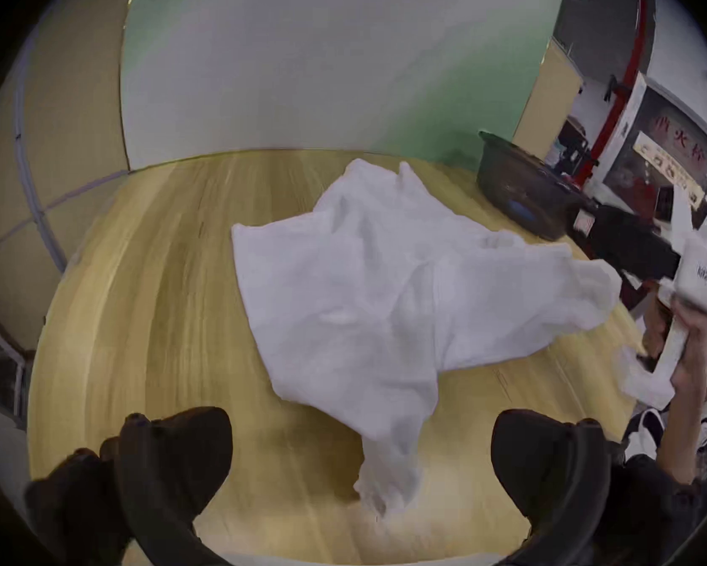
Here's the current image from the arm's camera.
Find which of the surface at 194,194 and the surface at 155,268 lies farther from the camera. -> the surface at 194,194
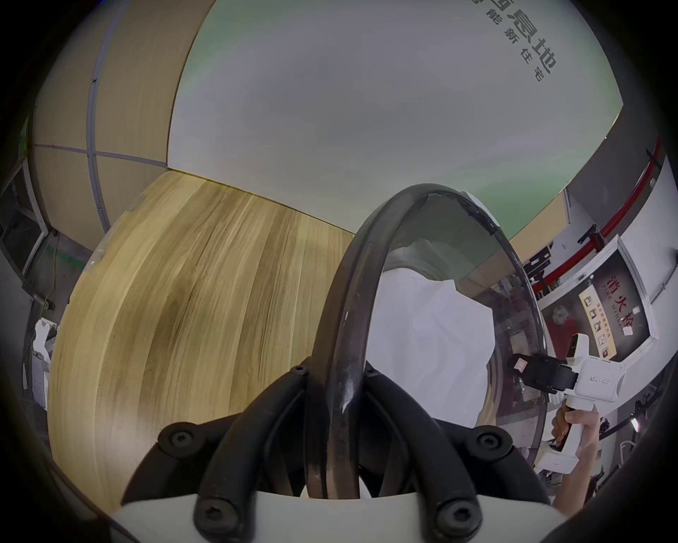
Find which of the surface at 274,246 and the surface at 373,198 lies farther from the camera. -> the surface at 373,198
